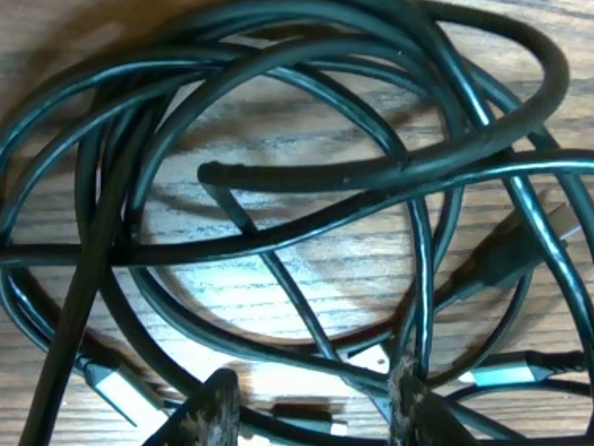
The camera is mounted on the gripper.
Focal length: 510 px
Could you figure out which of pixel 580,131 and pixel 129,76 is farther away?
Answer: pixel 580,131
please estimate depth for pixel 213,397
Give it in mm. Number only.
Answer: 80
Tell me the distance from the camera to pixel 128,8. Give it in mm. Number only.
Answer: 103
What's the camera depth reading for pixel 254,150 (mm)? Number only.
Answer: 124
Say whether pixel 312,29 is located less than 66 mm from the camera that shot this. Write 1 for yes and 0 for no.
Answer: 0
If I drew a straight line from pixel 129,76 to pixel 361,104, how long would it be (mm)? Number only.
Answer: 50
How far off is pixel 361,104 from whoever took this picture (mm)? Number only.
Answer: 115
